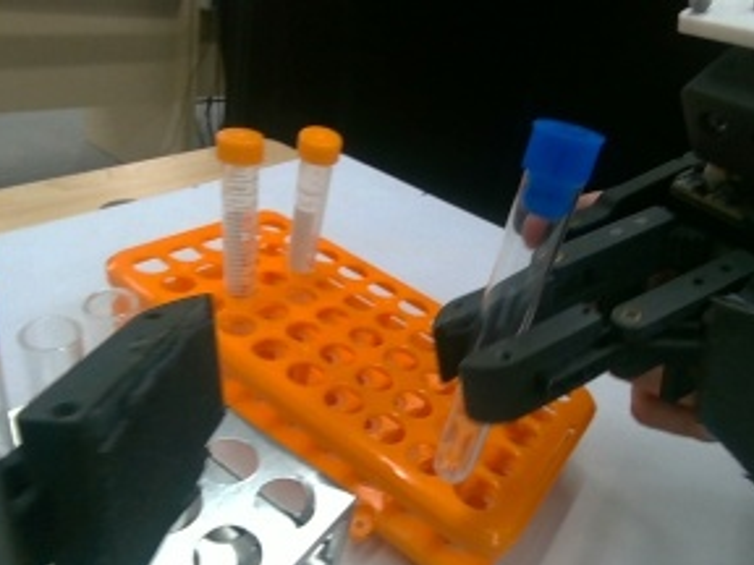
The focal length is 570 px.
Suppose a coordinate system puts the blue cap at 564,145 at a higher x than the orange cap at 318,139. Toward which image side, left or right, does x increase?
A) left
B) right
B

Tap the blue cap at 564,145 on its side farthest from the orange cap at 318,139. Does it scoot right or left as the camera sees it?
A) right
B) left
B

